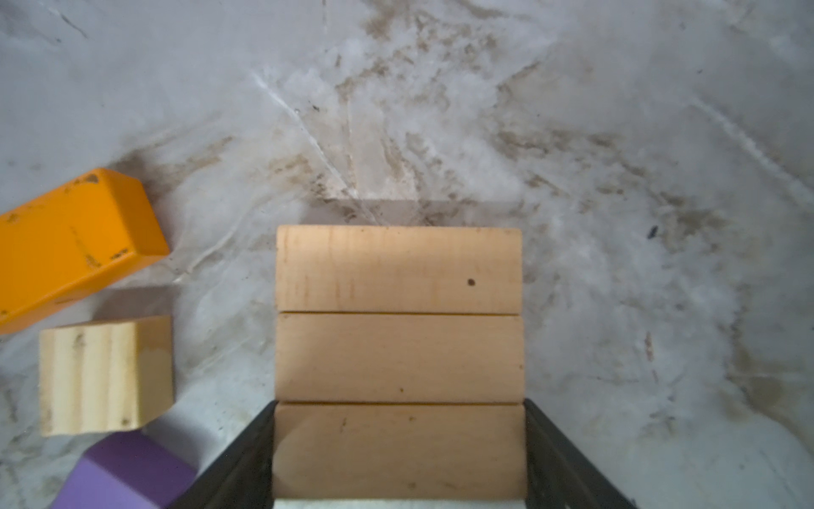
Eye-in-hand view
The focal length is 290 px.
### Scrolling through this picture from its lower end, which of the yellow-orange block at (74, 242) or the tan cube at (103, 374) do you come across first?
the tan cube

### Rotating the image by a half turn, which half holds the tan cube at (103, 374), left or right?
right

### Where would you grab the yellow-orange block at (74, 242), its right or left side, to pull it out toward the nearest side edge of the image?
left

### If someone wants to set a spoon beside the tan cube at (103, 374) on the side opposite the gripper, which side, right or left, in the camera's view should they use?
left

